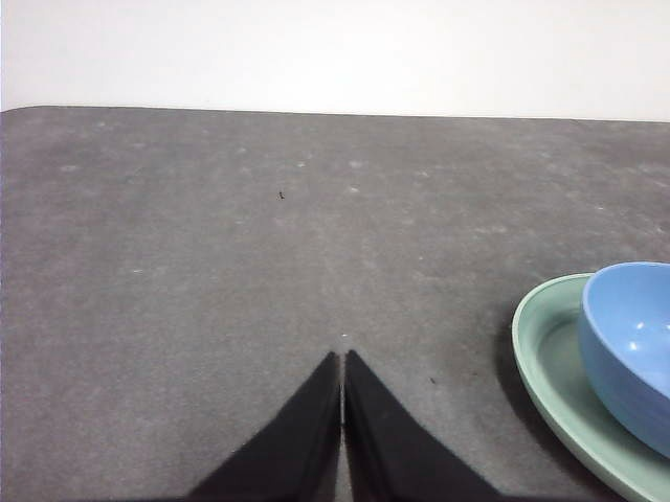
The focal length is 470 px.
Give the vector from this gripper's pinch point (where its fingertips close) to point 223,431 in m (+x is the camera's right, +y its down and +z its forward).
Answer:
(-0.061, 0.061, 0.117)

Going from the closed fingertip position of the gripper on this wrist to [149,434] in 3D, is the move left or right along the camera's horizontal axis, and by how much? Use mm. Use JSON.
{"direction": "left", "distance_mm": 96}

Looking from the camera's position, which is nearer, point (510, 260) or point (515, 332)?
point (515, 332)

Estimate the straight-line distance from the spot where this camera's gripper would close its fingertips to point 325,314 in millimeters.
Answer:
201

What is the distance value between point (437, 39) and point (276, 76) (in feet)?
0.78

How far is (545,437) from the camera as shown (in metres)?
0.25

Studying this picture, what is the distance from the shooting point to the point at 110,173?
483 millimetres

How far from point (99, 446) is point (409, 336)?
0.18 meters

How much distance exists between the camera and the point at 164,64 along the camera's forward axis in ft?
2.11

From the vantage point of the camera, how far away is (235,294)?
334mm

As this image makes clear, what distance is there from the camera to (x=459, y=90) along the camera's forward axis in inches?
28.96

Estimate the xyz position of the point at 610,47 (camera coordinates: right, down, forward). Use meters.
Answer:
(0.414, -0.316, 0.738)

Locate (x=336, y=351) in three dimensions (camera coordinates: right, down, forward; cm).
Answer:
(-0.4, 6.2, 29.4)

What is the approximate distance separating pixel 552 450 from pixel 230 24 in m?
0.61

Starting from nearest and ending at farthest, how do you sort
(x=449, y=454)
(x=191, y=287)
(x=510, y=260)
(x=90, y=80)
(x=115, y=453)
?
(x=449, y=454), (x=115, y=453), (x=191, y=287), (x=510, y=260), (x=90, y=80)

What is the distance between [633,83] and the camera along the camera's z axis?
78.0 cm

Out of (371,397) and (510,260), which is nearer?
(371,397)

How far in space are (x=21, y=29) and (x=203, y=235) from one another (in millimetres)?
436

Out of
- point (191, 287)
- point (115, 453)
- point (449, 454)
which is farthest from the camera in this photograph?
point (191, 287)

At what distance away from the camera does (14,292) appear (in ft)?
1.04

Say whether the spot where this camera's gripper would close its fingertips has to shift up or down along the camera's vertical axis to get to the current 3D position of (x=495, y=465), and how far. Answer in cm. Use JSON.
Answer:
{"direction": "down", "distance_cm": 7.6}

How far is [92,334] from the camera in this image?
0.29 metres

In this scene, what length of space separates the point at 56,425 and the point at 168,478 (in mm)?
67

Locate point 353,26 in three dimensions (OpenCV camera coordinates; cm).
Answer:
(1.4, -31.0, 65.8)

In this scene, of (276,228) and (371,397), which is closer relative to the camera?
(371,397)

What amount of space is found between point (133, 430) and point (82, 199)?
27.1 centimetres

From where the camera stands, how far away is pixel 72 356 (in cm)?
27.4
